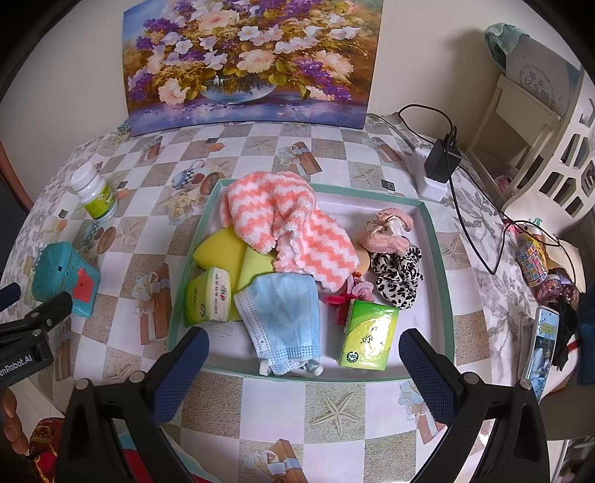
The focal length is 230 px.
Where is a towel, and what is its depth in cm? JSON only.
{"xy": [271, 210], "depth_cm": 23.0}
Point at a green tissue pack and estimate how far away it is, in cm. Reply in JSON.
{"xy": [370, 324], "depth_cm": 19.5}
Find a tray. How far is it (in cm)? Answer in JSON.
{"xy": [232, 353], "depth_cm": 20.9}
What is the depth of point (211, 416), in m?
0.175
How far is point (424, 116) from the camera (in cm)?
45.1
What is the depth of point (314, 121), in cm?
42.8
